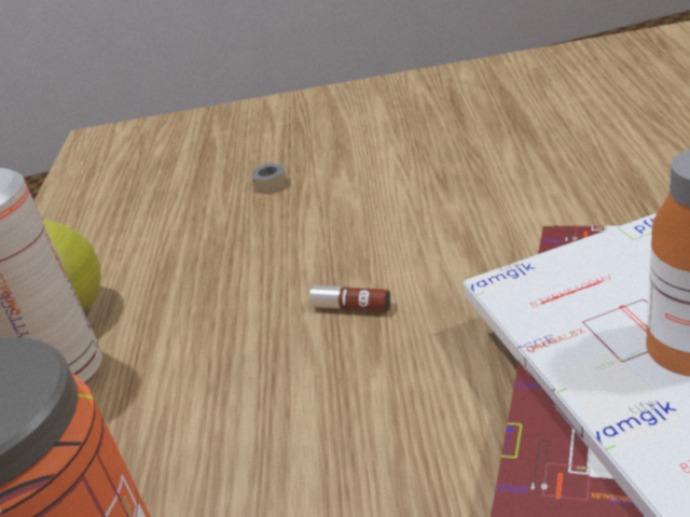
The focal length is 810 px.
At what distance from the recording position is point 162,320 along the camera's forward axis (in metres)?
0.542

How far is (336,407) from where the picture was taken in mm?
446

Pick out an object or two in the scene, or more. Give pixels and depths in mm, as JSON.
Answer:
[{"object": "battery", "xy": [350, 298], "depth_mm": 506}, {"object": "can", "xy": [10, 264], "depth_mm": 440}, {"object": "nut", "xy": [268, 178], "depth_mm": 654}]

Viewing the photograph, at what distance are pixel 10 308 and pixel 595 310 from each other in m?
0.316

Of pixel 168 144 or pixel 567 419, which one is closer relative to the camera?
pixel 567 419

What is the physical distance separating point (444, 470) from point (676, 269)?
0.147 metres

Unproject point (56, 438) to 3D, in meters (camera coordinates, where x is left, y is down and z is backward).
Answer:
(0.098, 0.062, -0.281)

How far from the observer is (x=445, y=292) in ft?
1.685

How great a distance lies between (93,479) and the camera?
29.5 centimetres

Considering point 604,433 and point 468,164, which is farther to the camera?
point 468,164

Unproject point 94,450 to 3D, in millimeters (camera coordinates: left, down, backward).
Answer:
(90, 69, -296)

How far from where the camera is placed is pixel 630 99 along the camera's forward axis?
27.22 inches

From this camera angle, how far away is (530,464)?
0.357 meters

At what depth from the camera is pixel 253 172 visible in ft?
2.186

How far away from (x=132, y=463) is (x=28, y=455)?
0.570 ft

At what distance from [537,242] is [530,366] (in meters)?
0.162

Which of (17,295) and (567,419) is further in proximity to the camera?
(17,295)

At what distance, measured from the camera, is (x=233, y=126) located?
2.575 feet
